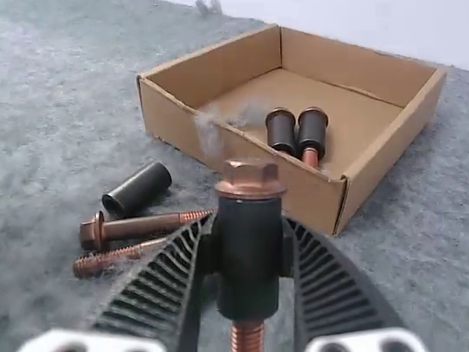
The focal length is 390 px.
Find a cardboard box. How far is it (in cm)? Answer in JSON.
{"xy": [379, 98], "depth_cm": 30.9}
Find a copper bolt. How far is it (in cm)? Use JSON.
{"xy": [95, 231], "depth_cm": 18.2}
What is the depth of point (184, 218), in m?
0.197
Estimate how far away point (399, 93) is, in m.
0.298
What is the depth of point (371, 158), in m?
0.190
